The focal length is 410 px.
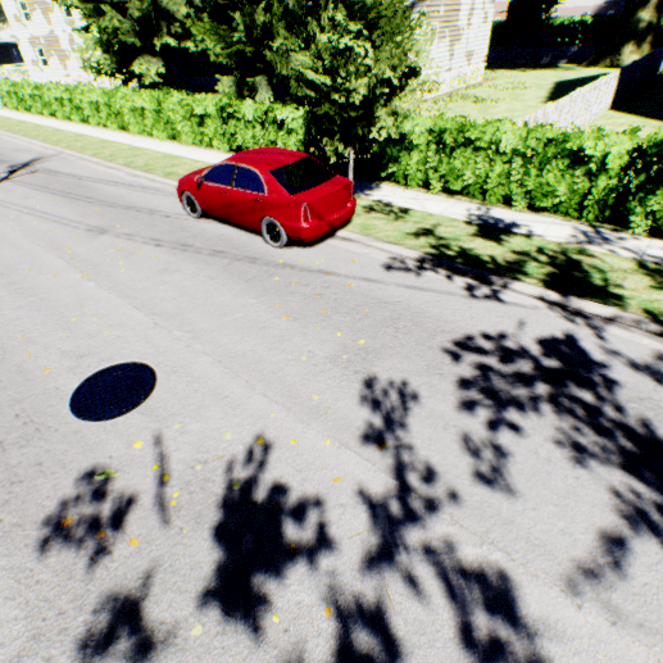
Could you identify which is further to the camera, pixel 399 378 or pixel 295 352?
pixel 295 352

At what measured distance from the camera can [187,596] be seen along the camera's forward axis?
3568 mm

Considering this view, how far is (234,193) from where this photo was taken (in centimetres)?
886

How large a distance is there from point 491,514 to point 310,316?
12.7 feet

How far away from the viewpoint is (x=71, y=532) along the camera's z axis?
4.04 metres

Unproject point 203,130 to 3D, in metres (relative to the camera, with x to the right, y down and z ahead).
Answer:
(-4.97, -7.79, 15.37)

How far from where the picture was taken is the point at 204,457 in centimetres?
469

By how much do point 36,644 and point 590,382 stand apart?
6.37 metres

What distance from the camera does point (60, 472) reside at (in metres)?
4.57

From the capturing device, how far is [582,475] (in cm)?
440

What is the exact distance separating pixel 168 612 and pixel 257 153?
333 inches

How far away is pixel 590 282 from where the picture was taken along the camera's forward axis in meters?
7.12

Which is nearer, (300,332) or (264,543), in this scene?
(264,543)

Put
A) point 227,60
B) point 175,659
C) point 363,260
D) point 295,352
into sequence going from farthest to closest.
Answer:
point 227,60
point 363,260
point 295,352
point 175,659

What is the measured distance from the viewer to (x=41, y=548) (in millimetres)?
3929

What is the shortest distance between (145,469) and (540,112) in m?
13.0

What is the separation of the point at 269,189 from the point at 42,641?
24.3ft

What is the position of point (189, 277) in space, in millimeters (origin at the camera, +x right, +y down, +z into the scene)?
(-2828, -1078, 7973)

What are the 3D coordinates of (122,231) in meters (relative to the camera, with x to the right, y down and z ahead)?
(-5.23, -2.51, 9.94)

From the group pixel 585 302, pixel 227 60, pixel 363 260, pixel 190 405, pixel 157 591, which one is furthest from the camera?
pixel 227 60

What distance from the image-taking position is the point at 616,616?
3422 mm

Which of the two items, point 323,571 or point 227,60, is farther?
point 227,60

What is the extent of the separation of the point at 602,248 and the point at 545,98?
18424mm
